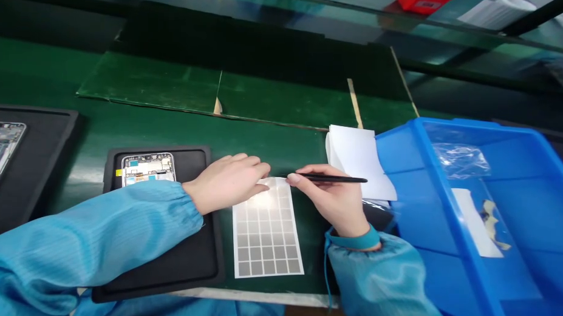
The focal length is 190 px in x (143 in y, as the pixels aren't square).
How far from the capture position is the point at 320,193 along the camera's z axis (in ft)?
0.977

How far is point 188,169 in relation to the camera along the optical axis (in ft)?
0.916

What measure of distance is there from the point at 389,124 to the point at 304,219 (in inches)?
12.67

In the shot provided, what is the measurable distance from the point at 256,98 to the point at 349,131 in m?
0.202

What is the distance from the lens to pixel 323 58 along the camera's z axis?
1.647 ft

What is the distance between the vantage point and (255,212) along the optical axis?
1.034 feet

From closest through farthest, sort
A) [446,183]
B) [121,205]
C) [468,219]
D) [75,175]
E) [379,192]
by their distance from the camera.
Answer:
[121,205], [75,175], [446,183], [379,192], [468,219]

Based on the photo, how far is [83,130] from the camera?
9.34 inches

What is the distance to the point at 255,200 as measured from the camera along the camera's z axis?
32.1 centimetres

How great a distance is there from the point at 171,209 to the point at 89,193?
0.166m

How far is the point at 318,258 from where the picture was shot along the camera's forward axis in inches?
13.06

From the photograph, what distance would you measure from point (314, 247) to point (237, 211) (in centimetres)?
13.7

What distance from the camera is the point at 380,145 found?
0.443m

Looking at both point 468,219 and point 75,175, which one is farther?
point 468,219

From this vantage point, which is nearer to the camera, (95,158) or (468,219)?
(95,158)

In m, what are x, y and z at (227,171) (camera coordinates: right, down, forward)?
(-0.071, 0.024, 0.247)

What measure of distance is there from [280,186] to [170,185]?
0.609ft

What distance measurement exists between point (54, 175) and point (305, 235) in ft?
1.301

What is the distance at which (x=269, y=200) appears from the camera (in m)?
0.331

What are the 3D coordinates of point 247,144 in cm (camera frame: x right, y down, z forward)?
(-6.2, -3.2, 35.3)

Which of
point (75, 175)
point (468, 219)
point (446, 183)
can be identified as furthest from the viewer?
point (468, 219)

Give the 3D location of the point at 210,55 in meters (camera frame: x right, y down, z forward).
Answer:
(-0.152, -0.301, 0.385)

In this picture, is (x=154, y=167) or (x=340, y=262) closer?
(x=154, y=167)
